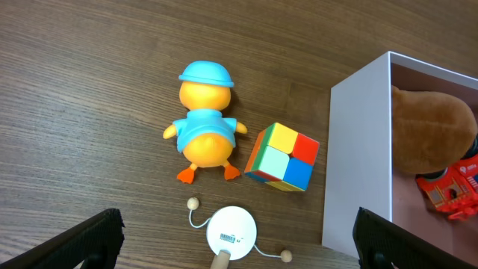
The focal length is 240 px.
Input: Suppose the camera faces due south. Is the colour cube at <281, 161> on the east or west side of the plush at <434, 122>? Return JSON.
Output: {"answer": "east"}
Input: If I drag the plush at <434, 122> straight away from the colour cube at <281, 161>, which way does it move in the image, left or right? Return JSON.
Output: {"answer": "right"}
